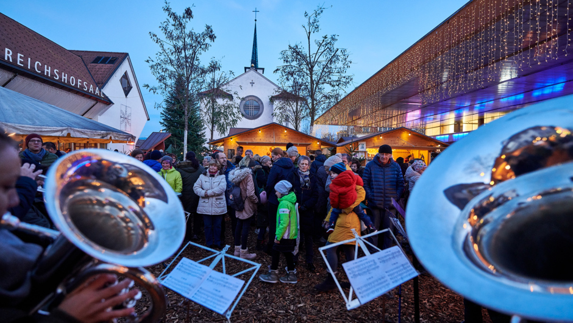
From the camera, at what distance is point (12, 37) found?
10.6 m

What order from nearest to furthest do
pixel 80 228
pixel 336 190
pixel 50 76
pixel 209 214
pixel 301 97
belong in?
pixel 80 228 < pixel 336 190 < pixel 209 214 < pixel 50 76 < pixel 301 97

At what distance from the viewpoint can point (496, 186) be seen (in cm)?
121

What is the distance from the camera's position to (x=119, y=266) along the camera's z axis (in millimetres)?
1002

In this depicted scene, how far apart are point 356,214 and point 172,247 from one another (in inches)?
102

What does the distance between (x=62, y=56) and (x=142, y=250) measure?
18889 mm

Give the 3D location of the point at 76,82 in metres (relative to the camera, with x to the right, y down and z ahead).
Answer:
(-11.05, -4.15, 13.48)

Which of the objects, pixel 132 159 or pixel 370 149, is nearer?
pixel 132 159

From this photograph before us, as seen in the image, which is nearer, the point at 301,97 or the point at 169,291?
the point at 169,291

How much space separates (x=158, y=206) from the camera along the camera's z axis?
54.9 inches

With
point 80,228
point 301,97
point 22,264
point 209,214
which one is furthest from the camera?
point 301,97

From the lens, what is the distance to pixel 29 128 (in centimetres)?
454

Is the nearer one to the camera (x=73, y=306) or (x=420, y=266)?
(x=73, y=306)

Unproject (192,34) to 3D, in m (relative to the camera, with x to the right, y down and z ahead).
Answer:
(-4.99, -6.73, 13.57)

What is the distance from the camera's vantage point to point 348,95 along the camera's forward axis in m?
21.4

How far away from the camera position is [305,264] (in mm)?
4438

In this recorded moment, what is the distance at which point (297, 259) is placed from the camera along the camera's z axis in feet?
14.3

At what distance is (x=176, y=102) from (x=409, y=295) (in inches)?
662

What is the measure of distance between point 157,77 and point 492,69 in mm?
16475

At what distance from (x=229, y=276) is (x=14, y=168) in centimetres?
156

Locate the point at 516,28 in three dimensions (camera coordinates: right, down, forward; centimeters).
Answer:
(713, -411, 794)

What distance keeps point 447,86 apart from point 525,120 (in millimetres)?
16715

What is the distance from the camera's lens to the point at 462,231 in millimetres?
1108
